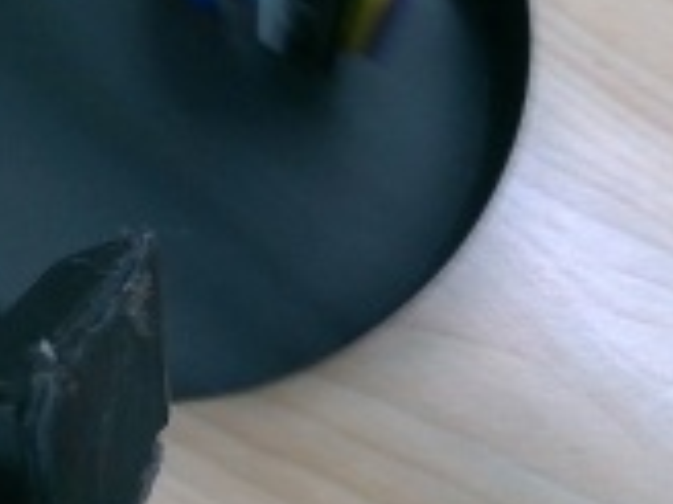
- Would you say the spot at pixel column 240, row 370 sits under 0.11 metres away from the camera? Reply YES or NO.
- NO
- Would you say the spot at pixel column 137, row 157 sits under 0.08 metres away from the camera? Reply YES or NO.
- NO
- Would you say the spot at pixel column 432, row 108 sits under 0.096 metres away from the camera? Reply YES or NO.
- NO
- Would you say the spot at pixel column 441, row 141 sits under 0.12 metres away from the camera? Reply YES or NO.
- NO
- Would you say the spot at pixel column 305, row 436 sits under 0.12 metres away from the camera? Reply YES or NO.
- NO
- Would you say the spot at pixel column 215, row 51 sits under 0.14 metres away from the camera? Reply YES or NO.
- NO
